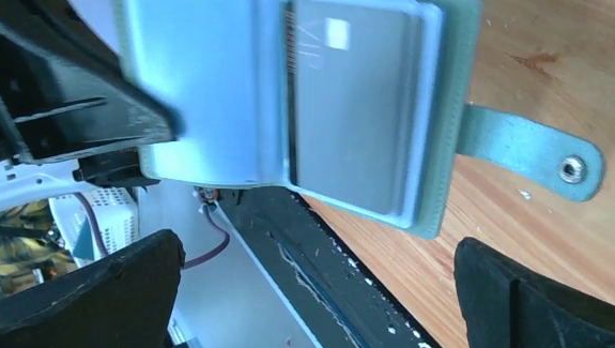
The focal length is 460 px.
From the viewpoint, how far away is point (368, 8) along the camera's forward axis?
17.0cm

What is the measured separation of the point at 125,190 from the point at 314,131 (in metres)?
0.865

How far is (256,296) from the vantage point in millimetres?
566

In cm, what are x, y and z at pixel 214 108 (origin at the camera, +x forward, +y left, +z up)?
(21.2, 4.2, 3.0)

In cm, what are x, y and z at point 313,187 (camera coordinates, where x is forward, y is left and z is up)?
(21.5, -0.3, -0.7)

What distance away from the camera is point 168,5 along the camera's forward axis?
19.5 centimetres

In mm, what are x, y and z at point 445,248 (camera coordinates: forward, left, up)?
(302, -93, -50)

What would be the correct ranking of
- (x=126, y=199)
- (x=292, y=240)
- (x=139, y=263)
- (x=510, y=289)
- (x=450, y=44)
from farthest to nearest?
1. (x=126, y=199)
2. (x=292, y=240)
3. (x=450, y=44)
4. (x=139, y=263)
5. (x=510, y=289)

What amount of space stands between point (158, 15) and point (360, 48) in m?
0.087

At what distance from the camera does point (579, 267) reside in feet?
0.748

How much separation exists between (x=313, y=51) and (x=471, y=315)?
11.9 cm

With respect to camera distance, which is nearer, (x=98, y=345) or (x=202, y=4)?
(x=98, y=345)

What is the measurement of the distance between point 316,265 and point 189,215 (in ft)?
1.084

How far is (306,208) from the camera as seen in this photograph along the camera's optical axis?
43.8 centimetres

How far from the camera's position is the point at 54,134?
237 millimetres

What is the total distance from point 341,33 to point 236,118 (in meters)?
0.063

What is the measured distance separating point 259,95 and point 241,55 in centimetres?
1.9

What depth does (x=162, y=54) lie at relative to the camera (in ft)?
0.672

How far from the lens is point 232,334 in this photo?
659 mm

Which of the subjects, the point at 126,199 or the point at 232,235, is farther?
the point at 126,199

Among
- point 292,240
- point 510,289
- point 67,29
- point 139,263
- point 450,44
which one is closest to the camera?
point 510,289

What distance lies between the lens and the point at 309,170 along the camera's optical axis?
0.213 m

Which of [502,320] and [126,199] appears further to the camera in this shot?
[126,199]
